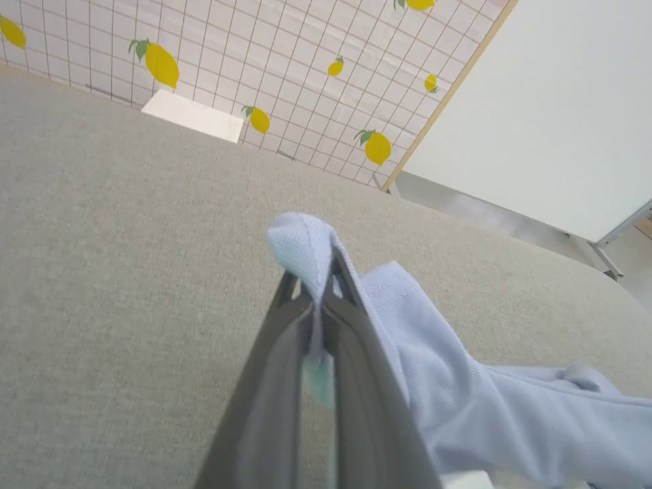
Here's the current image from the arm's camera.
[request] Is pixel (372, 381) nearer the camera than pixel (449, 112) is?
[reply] yes
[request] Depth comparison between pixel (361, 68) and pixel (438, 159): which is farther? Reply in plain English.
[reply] Pixel (438, 159), by depth.
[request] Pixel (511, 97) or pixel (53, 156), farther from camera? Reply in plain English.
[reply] Farther: pixel (511, 97)
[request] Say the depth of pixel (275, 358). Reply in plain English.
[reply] It's about 0.066 m away.
